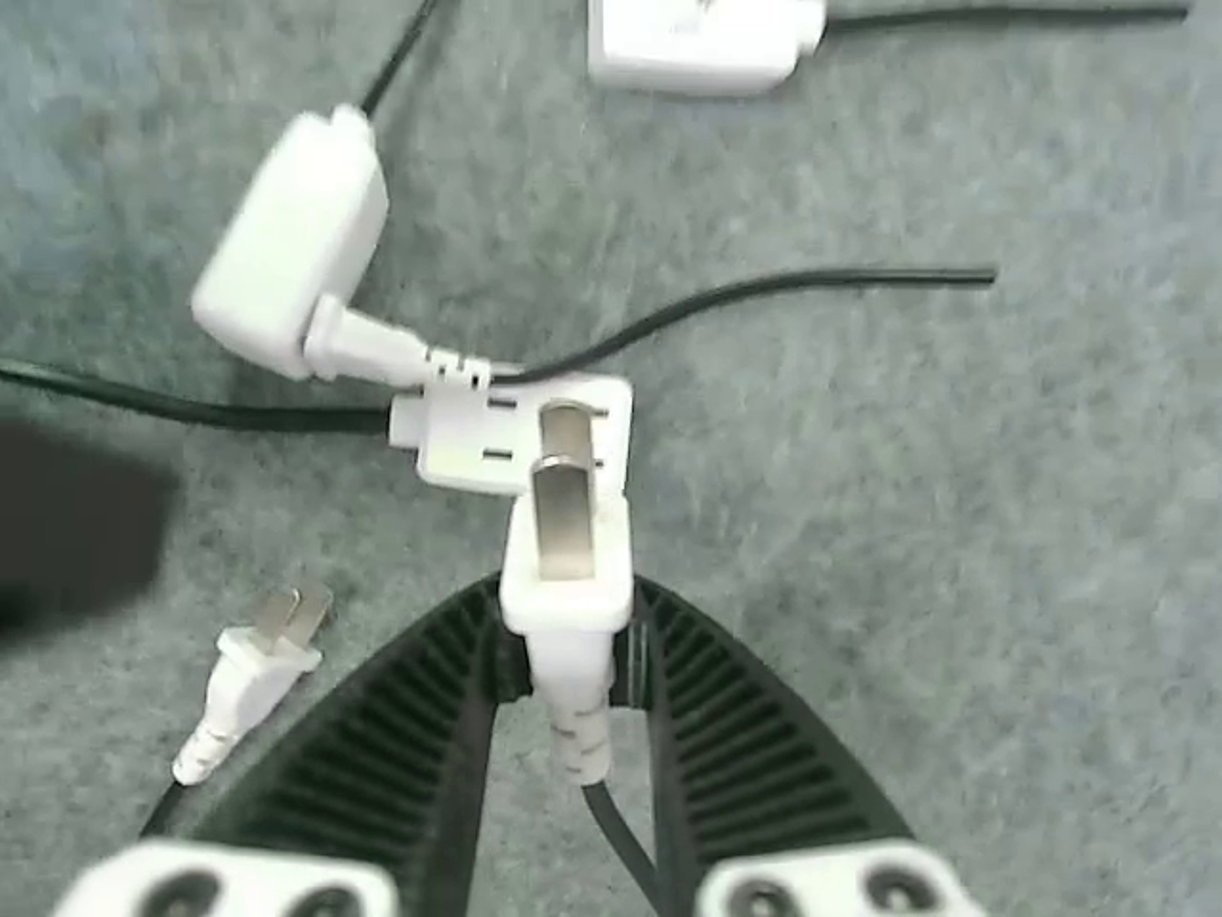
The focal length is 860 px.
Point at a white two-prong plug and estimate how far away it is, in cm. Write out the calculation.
Position in the image: (566, 577)
Edges: (500, 588), (630, 597)
Span in the image = √((630 - 500)² + (597 - 588)²) = 130 px
Actual span ≈ 1.6 cm
Depth = focal length × actual span / span in the image = 860 × 1.6 / 130 = 10.6 cm
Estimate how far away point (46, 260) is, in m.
0.190
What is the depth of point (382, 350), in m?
0.184
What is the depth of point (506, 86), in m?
0.212
